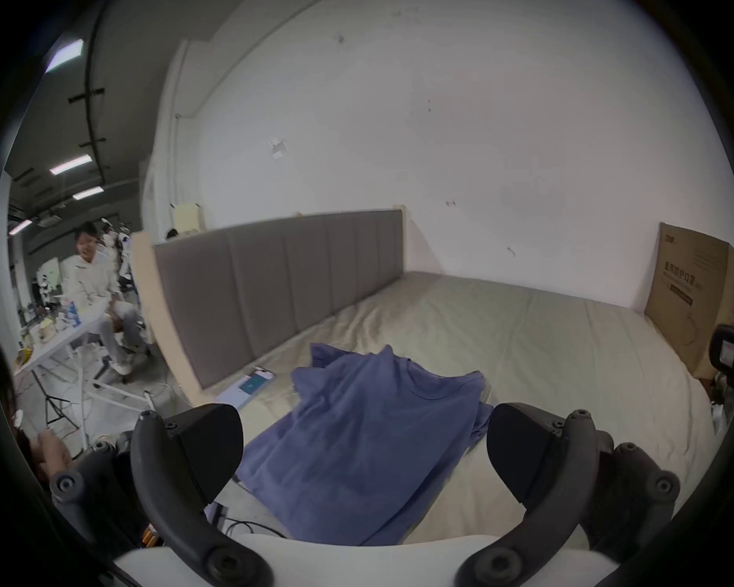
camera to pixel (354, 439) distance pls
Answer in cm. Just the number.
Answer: 32.0
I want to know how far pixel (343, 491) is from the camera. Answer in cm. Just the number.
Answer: 22.6
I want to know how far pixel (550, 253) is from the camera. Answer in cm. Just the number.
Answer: 84.8
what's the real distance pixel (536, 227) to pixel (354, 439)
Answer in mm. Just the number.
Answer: 1147
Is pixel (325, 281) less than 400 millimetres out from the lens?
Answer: No
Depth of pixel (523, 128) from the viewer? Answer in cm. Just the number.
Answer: 70.2
